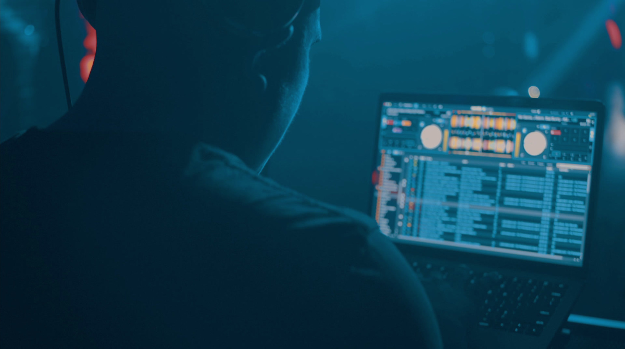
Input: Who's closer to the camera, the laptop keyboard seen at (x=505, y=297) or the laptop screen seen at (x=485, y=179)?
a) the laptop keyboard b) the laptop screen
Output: a) the laptop keyboard
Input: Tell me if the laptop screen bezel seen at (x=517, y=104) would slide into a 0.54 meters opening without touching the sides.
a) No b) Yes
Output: b) Yes
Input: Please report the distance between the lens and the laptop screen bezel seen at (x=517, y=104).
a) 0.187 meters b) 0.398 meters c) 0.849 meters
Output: c) 0.849 meters
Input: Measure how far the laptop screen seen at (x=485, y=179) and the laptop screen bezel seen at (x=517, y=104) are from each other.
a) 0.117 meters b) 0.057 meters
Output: a) 0.117 meters
